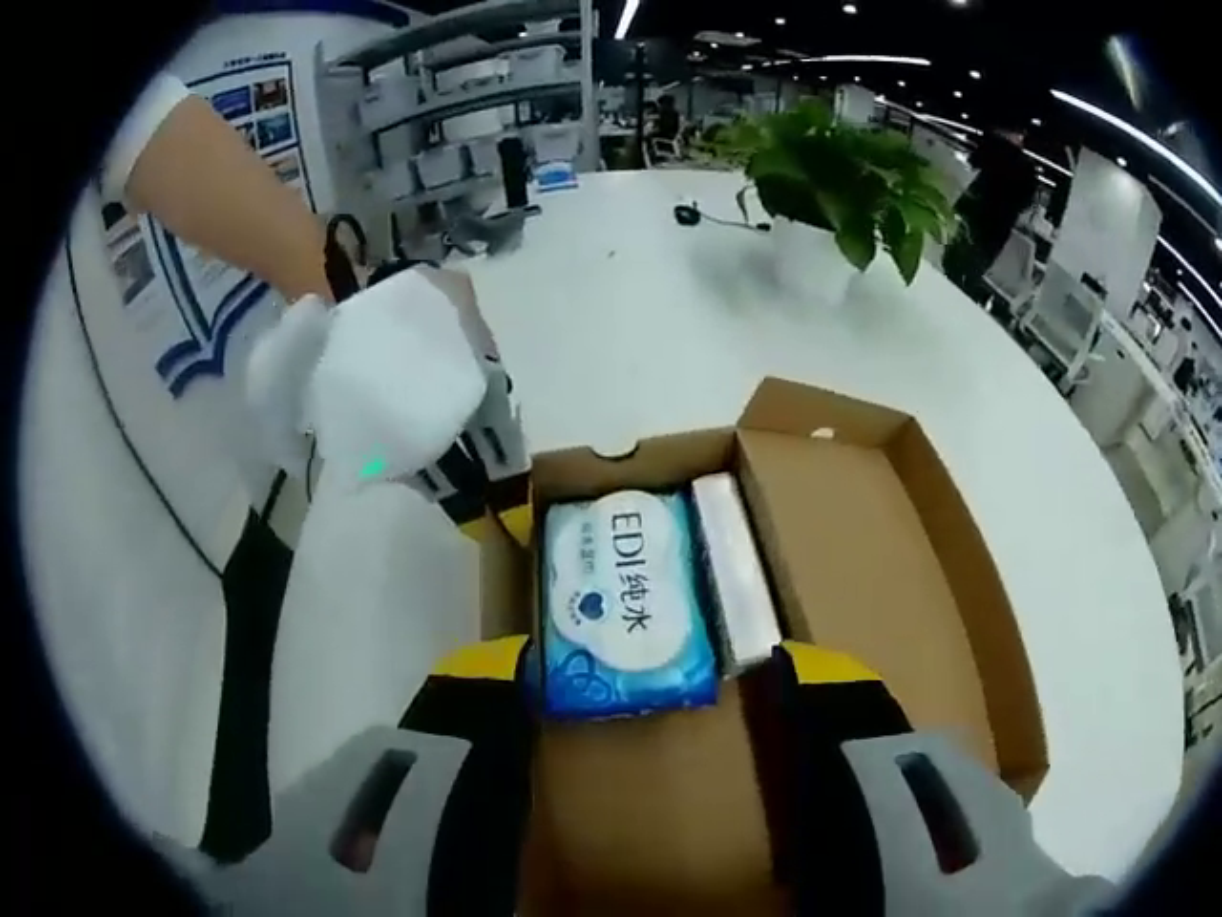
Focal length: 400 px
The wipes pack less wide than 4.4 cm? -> No
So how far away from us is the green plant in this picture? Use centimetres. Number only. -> 35.5
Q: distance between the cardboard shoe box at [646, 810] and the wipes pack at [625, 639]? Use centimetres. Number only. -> 12.0
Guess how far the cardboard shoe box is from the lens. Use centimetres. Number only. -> 17.7
